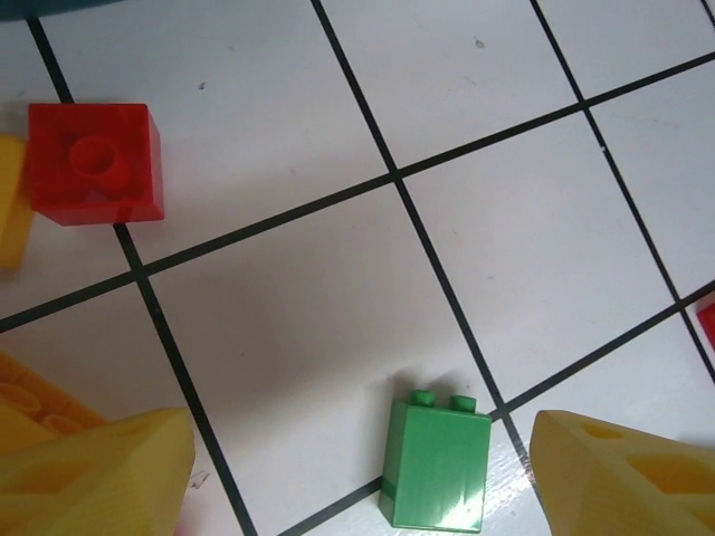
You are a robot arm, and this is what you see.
Determine if the end effector, advanced 20 millimetres along its pointing direction, would still be short of the green lego at pixel (438, 446). -> Yep.
How far ahead, along the approach direction, is the red lego at pixel (93, 153) from the gripper fingers? Don't use digits. -> Sixty-two millimetres.
Does the green lego at pixel (438, 446) lie on the left-hand or right-hand side of the gripper? -> Right.
